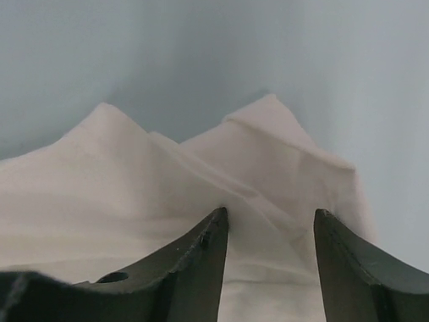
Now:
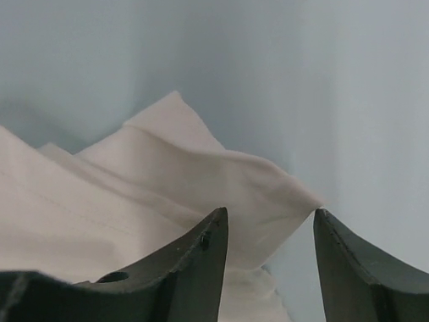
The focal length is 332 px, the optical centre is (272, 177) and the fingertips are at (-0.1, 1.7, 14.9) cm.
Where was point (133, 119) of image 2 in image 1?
[234, 113]
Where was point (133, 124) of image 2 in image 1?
[234, 118]
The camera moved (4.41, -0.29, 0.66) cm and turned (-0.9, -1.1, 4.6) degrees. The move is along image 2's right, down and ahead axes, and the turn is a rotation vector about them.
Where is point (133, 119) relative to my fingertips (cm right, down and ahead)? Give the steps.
Match in image 1: (234, 113)
Lens distortion: small
With the camera's turn undone = (234, 113) rotated by (0.9, 1.1, -4.6) degrees = (235, 111)
Disparity in x = 235 - 133 = 102 px
Pixels from centre = 235 - 272 = -37 px
Depth = (focal length · move right - pixels from centre · move ahead) / disparity = (332 · 4.41 - (-37) · 0.66) / 102 = (1464.12 - (-24.42)) / 102 = 1488.54 / 102 = 14.6 cm
Right of the camera = (x - centre x) · depth / focal length = (133 - 272) · 14.6 / 332 = -6.1 cm
Down from the camera = (y - centre y) · depth / focal length = (119 - 177) · 14.6 / 332 = -2.6 cm
From the fingertips = (right, down, depth) - fingertips = (-6.1, -2.6, 14.6) - (-0.1, 1.7, 14.9) = (-6.0, -4.3, -0.3) cm
Would the fingertips close on that exact spot? no
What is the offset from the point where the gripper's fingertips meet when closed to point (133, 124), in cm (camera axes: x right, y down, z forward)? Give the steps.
Match in image 1: (234, 118)
Lens distortion: small
With the camera's turn undone = (234, 118) rotated by (0.9, 1.1, -4.6) degrees = (236, 116)
Disparity in x = 236 - 133 = 103 px
Pixels from centre = 236 - 272 = -36 px
Depth = (focal length · move right - pixels from centre · move ahead) / disparity = (332 · 4.41 - (-36) · 0.66) / 103 = (1464.12 - (-23.76)) / 103 = 1487.88 / 103 = 14.4 cm
Right of the camera = (x - centre x) · depth / focal length = (133 - 272) · 14.4 / 332 = -6.0 cm
Down from the camera = (y - centre y) · depth / focal length = (124 - 177) · 14.4 / 332 = -2.3 cm
From the fingertips = (right, down, depth) - fingertips = (-6.0, -2.3, 14.4) - (-0.1, 1.7, 14.9) = (-5.9, -4.0, -0.5) cm
Would the fingertips close on that exact spot? no
